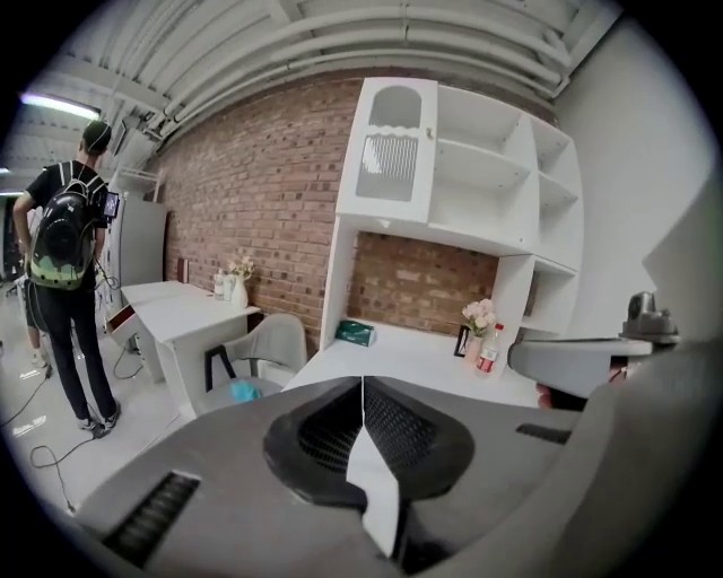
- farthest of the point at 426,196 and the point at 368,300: The point at 368,300
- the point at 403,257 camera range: 33.4 inches
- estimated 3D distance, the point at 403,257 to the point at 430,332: 16.8 inches
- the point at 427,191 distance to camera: 19.0 inches
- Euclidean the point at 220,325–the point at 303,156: 43.0 inches
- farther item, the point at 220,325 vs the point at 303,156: The point at 303,156
